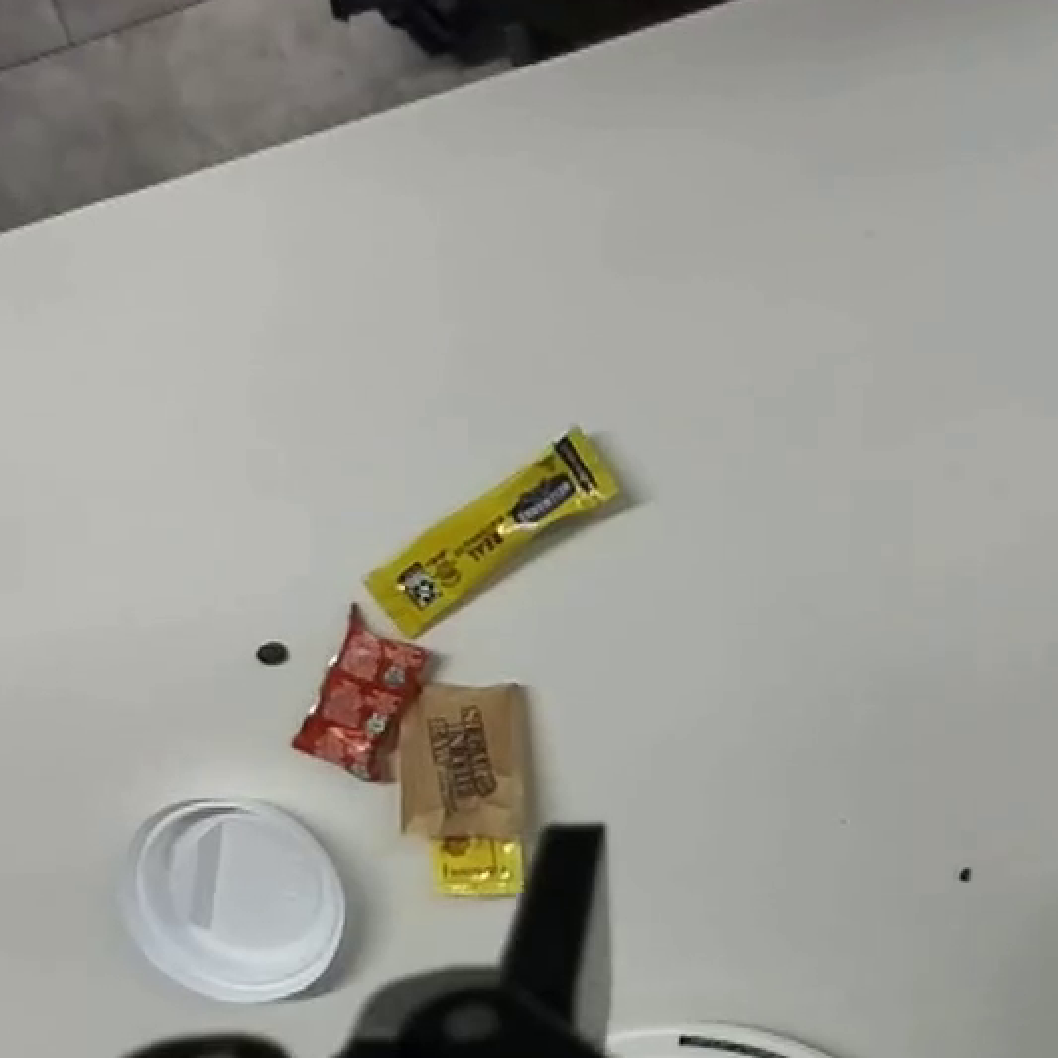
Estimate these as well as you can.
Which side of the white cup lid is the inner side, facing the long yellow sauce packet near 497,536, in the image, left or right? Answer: right
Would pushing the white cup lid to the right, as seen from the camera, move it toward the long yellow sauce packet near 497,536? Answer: yes
